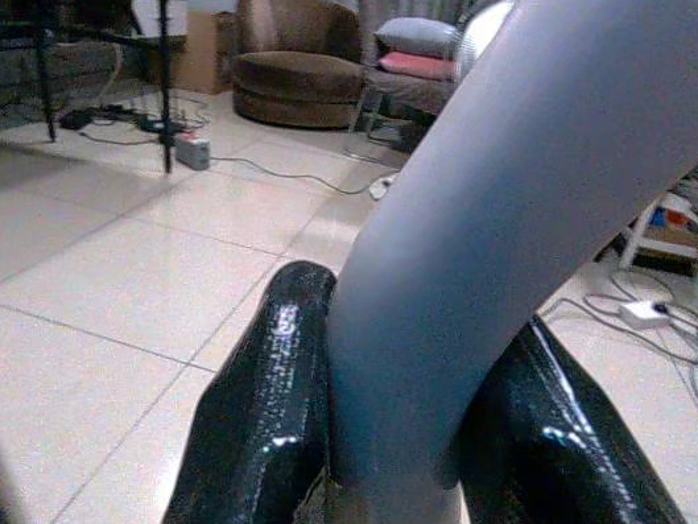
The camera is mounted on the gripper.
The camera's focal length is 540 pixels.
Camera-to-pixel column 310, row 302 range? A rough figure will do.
3 inches
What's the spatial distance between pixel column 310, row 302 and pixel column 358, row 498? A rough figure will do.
1 inch
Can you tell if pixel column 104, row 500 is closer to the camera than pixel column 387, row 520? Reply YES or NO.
NO
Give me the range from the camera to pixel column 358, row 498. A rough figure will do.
3 inches
